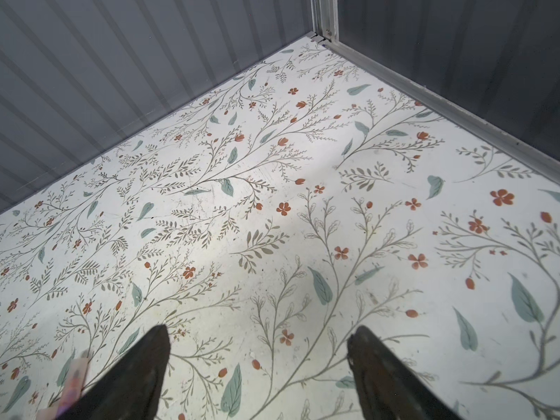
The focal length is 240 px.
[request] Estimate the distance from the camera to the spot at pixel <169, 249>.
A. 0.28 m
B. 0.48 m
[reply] A.
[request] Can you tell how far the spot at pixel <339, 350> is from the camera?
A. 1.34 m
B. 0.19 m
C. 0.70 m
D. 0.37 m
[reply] B.
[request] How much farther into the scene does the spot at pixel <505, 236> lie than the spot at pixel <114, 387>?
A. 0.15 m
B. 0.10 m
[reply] A.
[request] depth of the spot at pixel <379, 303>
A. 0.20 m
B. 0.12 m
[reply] A.
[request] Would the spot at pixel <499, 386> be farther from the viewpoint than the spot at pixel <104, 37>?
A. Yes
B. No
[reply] B.
